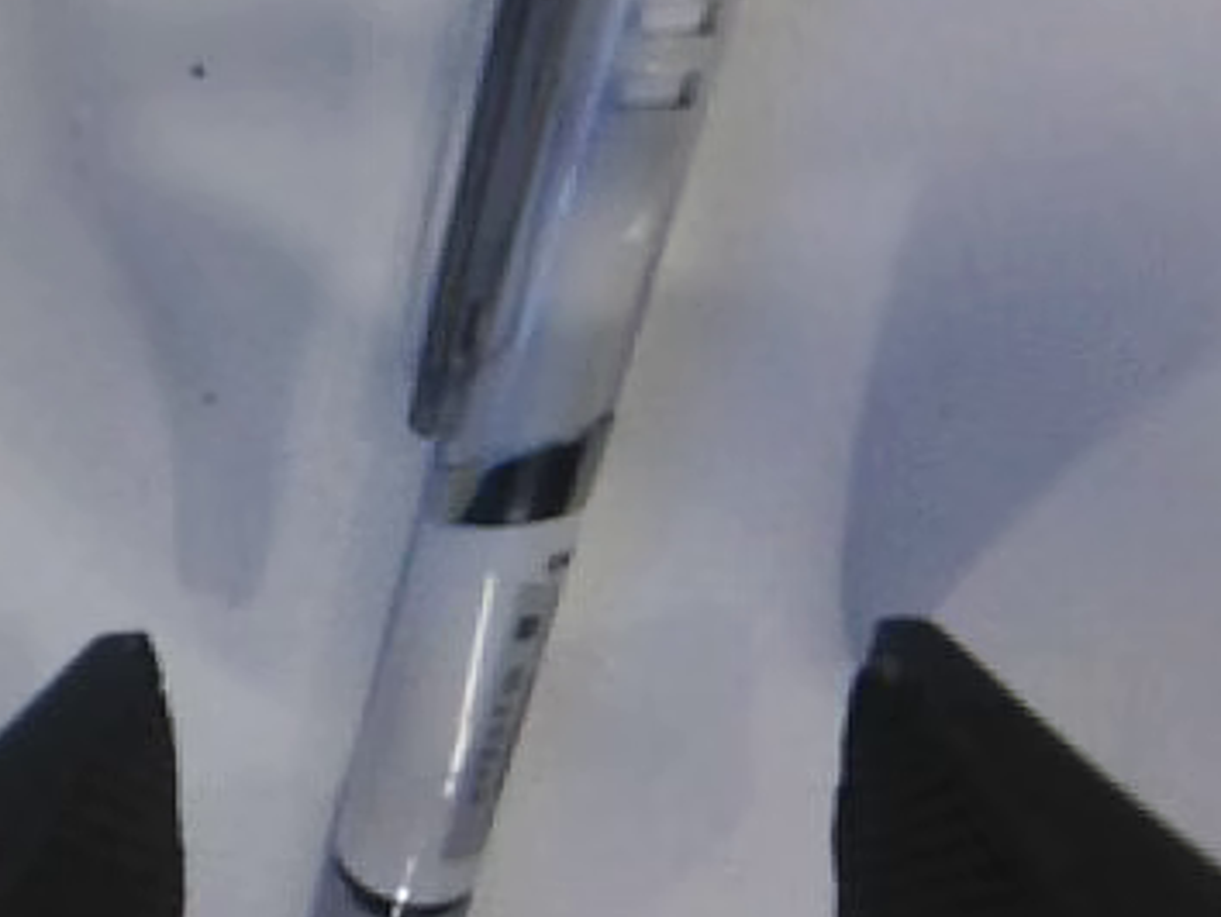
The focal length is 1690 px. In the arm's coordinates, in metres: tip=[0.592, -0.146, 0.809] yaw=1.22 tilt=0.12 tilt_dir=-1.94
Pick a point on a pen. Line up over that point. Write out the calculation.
Pen: at (557, 391)
Where the gripper would land: (499, 643)
Gap right in the picture ≈ 0.004 m
Gap up in the picture ≈ 0.020 m
Picture right, in the arm's axes = (cos(yaw), sin(yaw)) = (cos(1.22), sin(1.22)) = (0.344, 0.939)
Picture up, in the arm's axes = (-sin(yaw), cos(yaw)) = (-0.939, 0.344)
Move = gap right × picture right + gap up × picture up = 0.004 × (0.344, 0.939) + 0.020 × (-0.939, 0.344) = (-0.017, 0.011) m
Target = tip + move = (0.592, -0.146) + (-0.017, 0.011) = (0.575, -0.135) m
Length of the move = √((-0.017)² + 0.011²) = 0.02025 m
Already lined up (within 0.02 m)? 0.02025 ≥ 0.02, so no
